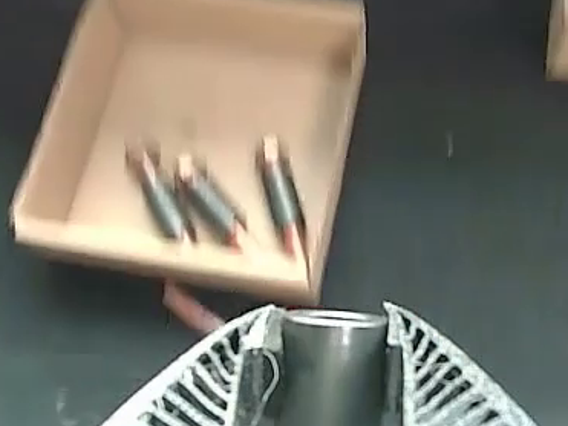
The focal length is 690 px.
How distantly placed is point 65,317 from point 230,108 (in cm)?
15.2

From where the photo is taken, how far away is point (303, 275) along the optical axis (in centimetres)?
33.6

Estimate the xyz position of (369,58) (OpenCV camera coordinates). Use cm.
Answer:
(5.3, -9.6, 42.8)

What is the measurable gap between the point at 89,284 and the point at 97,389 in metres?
0.06

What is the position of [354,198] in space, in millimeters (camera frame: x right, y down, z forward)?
(40, -8, 392)

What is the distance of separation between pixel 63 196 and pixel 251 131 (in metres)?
0.11

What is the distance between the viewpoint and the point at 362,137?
0.41 meters

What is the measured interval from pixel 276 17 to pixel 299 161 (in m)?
0.08

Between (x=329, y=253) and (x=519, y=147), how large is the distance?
126 millimetres

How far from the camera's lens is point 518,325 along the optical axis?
0.35m

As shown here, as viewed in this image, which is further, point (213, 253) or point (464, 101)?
point (464, 101)

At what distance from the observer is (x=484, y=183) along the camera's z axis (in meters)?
0.38

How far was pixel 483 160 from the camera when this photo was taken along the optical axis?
38.9 centimetres

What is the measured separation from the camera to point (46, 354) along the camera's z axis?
38.4cm

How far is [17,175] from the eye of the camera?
1.412 feet

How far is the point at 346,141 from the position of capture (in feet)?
1.29

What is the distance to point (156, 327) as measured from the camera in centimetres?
38.1

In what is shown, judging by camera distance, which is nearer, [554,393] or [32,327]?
[554,393]

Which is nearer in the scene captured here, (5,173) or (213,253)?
(213,253)

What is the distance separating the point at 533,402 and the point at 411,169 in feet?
0.47

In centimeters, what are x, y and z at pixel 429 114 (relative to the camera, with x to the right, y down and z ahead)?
(8.7, -5.9, 40.6)
